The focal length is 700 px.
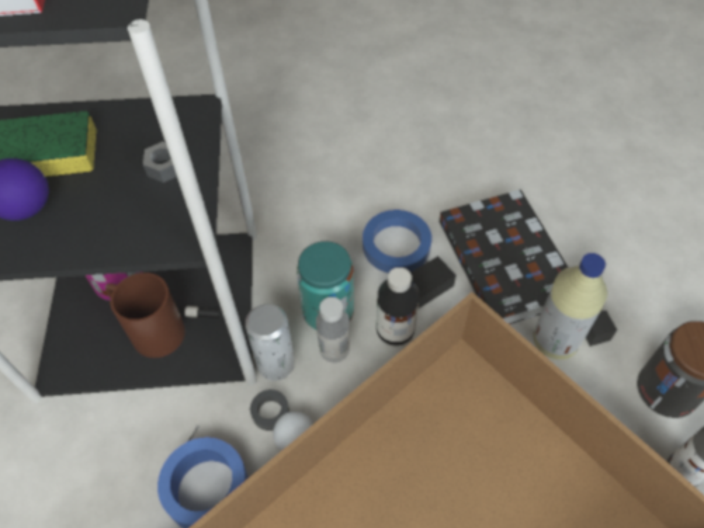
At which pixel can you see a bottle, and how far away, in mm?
(396, 308), 938 mm

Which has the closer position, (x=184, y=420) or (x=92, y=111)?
(x=92, y=111)

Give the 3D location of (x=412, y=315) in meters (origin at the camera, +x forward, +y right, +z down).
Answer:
(0.963, 0.084, 0.071)

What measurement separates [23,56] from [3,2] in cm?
100.2

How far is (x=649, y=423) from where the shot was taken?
0.954 metres

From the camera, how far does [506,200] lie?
1136 mm

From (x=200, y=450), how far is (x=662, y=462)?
559 mm

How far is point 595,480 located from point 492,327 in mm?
237

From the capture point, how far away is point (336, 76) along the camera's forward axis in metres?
1.343

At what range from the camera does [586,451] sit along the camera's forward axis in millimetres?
927

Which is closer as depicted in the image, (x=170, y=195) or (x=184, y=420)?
(x=170, y=195)

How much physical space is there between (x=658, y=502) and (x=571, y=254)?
1.307ft

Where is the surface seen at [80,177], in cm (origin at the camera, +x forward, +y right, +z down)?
(80.5, -31.0, -9.9)

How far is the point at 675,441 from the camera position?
0.940 m

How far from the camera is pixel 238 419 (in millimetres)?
967

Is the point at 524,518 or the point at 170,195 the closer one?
the point at 170,195

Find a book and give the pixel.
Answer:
(505, 253)

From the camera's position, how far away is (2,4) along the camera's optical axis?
49.5cm

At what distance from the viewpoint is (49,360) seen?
3.305 feet
